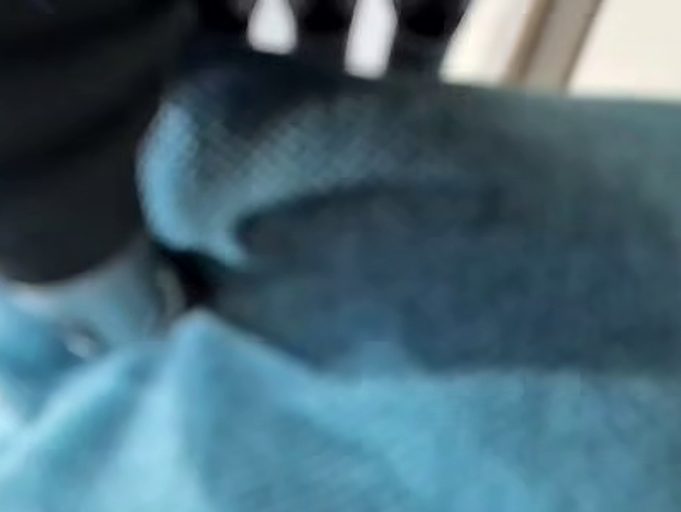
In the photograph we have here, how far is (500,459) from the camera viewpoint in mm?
85

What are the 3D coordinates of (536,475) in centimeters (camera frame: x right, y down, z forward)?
(3.0, 3.3, 8.8)

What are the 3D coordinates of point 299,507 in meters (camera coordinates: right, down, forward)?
(-0.006, 0.038, 0.084)

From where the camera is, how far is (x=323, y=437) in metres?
0.088

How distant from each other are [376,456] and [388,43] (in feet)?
0.259

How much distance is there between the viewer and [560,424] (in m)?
0.088

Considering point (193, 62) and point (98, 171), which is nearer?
point (98, 171)

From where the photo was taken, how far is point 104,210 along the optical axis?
0.074 metres

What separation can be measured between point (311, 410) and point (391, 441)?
0.013 metres

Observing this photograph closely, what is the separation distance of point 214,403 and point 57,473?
0.099ft

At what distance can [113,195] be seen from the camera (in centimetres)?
7.3

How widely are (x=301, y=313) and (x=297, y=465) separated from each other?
0.024 meters

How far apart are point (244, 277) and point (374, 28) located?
0.108 meters

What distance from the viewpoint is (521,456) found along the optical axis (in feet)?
0.281

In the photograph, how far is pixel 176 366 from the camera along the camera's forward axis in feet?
0.300

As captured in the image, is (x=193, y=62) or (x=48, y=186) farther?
(x=193, y=62)

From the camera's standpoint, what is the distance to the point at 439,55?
0.111 metres

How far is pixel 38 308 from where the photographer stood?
0.083 metres

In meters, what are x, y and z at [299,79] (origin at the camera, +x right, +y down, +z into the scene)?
(-0.008, -0.036, 0.108)
